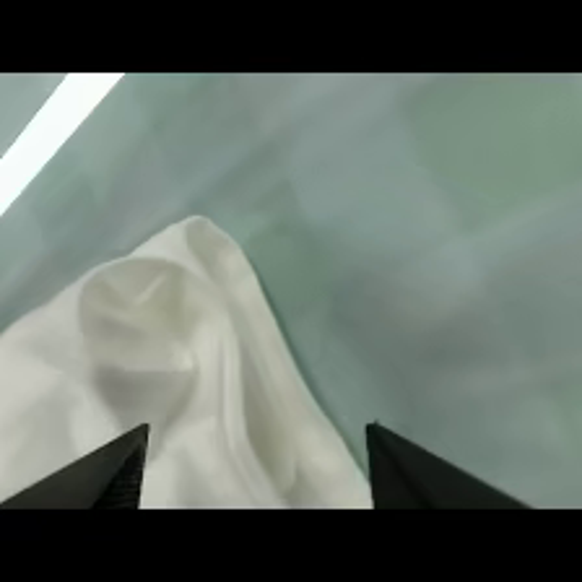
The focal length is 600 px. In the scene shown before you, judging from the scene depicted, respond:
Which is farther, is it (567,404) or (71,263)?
(71,263)

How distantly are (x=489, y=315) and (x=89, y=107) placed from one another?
0.538 ft

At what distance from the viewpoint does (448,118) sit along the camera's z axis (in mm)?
150

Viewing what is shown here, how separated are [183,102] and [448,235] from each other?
0.099m

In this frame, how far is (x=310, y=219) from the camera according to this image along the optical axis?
17.7 cm

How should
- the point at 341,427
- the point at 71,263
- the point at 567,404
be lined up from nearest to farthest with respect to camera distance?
1. the point at 567,404
2. the point at 341,427
3. the point at 71,263

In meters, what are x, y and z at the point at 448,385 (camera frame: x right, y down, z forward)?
(0.053, 0.017, 0.161)

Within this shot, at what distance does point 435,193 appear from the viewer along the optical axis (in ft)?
0.508

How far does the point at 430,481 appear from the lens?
0.490ft

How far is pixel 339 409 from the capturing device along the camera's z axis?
0.602ft

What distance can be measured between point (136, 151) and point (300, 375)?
98mm

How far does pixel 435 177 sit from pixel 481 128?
0.016 m

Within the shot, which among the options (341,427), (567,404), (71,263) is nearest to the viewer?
(567,404)

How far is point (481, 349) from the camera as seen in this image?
6.08 inches

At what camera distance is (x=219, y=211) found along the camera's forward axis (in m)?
0.197

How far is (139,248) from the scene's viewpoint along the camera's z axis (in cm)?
22.0

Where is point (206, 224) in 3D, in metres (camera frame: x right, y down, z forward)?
(-0.015, -0.034, 0.200)

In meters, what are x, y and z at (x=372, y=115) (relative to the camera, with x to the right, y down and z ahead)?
(0.032, -0.056, 0.161)

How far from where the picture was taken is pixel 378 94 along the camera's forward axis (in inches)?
6.26

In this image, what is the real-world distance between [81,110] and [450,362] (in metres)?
0.165

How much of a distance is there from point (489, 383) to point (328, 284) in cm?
5.3

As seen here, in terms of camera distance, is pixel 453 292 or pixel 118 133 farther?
pixel 118 133
